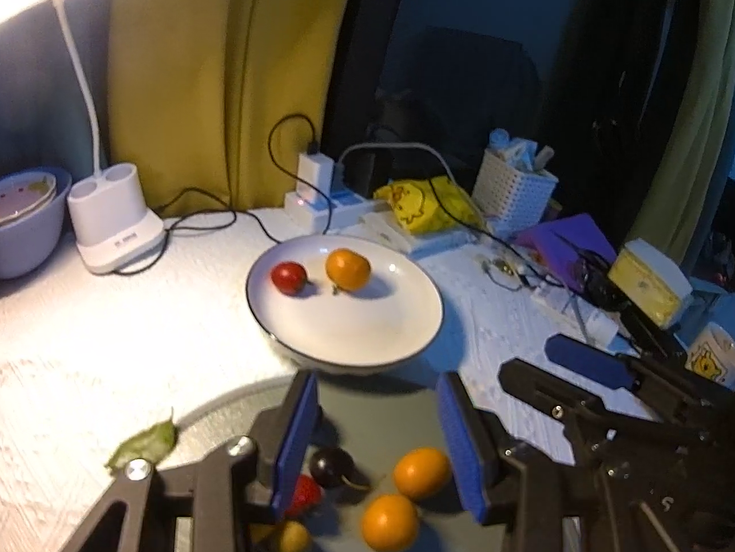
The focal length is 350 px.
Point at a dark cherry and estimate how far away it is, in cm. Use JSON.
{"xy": [330, 466], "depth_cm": 18.5}
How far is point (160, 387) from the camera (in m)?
0.217
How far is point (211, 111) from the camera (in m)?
0.314
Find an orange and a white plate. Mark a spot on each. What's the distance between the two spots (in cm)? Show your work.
Orange: pixel (346, 269), depth: about 31.8 cm
White plate: pixel (377, 336), depth: about 30.5 cm
Difference across the image: about 6.5 cm
Depth difference = 31.8 - 30.5 = 1.3 cm
Straight-line distance = sqrt(difference across the image^2 + depth difference^2) = sqrt(6.5^2 + 1.3^2) = 6.6 cm
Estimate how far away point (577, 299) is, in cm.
38.9
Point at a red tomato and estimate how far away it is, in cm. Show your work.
Position in the image: (289, 278)
Edges: (276, 264), (302, 290)
Span in pixels = sqrt((302 - 276)^2 + (290 - 264)^2) = 37 px
Physical span: about 3.3 cm
Depth = focal length * physical span / span in pixels = 350 * 3.3 / 37 = 31.2 cm
